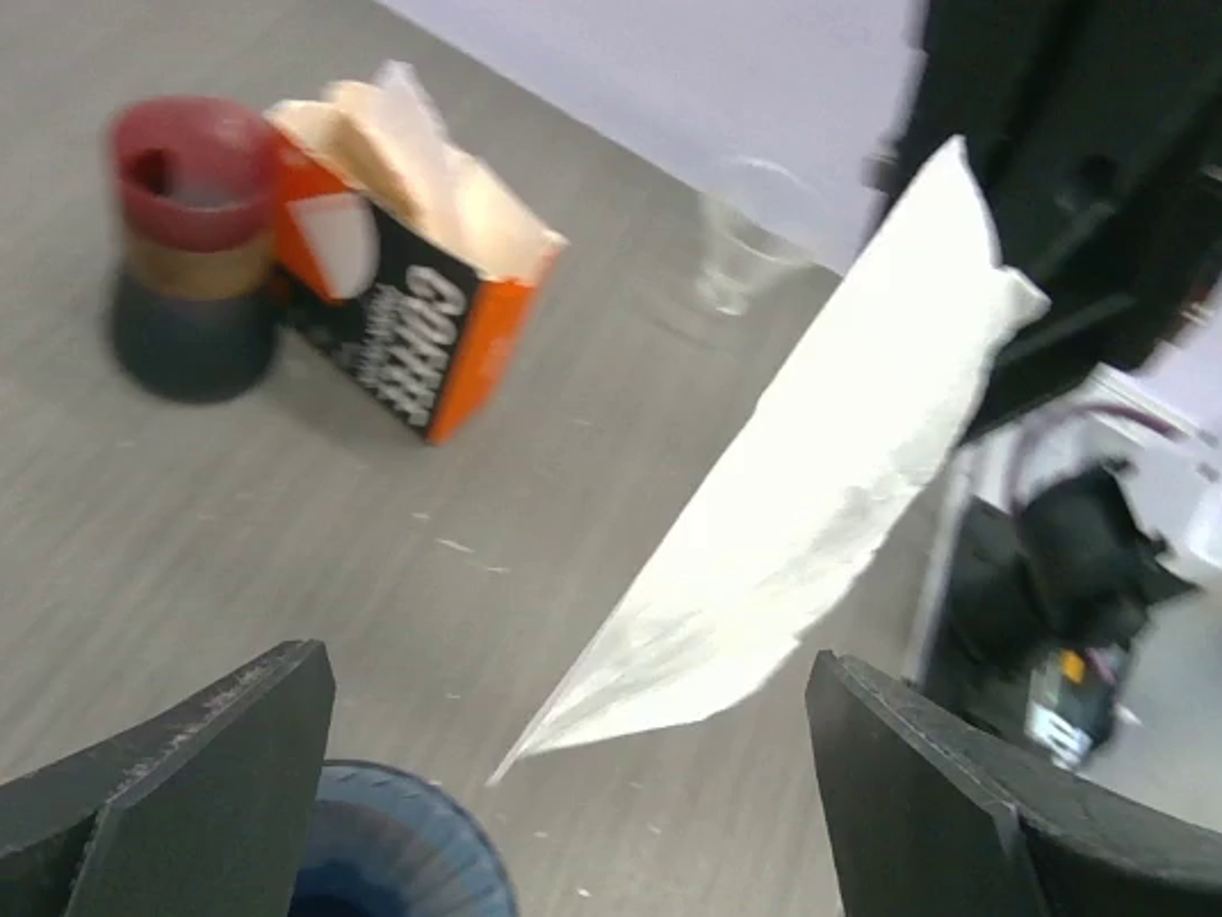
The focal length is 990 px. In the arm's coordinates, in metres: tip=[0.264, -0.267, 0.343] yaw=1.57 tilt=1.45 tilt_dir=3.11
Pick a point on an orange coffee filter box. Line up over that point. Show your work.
Orange coffee filter box: at (413, 249)
Where the gripper would land: (409, 913)
Error right in the picture ≈ -0.023 m
Error up in the picture ≈ 0.305 m
Picture right, in the arm's axes = (cos(yaw), sin(yaw)) = (cos(1.57), sin(1.57)) = (0.001, 1.000)
Picture up, in the arm's axes = (-sin(yaw), cos(yaw)) = (-1.000, 0.001)
Move = error right × picture right + error up × picture up = -0.023 × (0.001, 1.000) + 0.305 × (-1.000, 0.001) = (-0.305, -0.023) m
Goal = tip + move = (0.264, -0.267) + (-0.305, -0.023) = (-0.041, -0.290) m
Distance to move = √((-0.305)² + (-0.023)²) = 0.306 m
Already lined up (within 0.02 m)? 0.306 ≥ 0.02, so no
